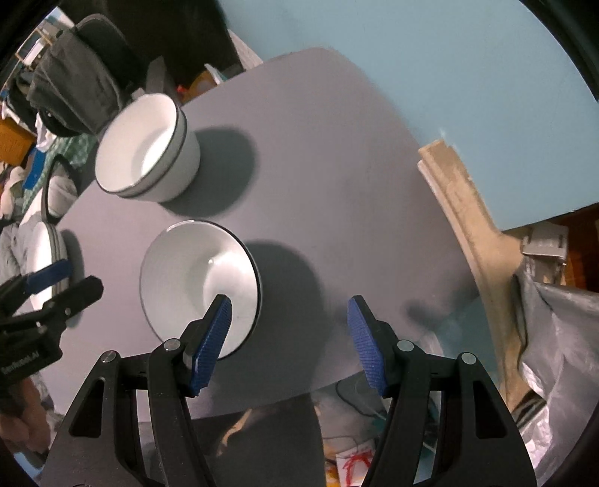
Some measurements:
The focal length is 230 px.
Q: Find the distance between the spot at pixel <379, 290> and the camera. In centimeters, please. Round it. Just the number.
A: 20
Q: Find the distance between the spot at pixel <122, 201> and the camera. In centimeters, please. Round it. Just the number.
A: 26
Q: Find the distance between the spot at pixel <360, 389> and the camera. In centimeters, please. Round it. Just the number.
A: 81
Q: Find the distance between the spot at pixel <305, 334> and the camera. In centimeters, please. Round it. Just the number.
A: 20
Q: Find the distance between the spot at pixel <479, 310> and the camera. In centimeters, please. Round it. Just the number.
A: 19
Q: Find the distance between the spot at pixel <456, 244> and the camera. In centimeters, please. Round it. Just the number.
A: 19
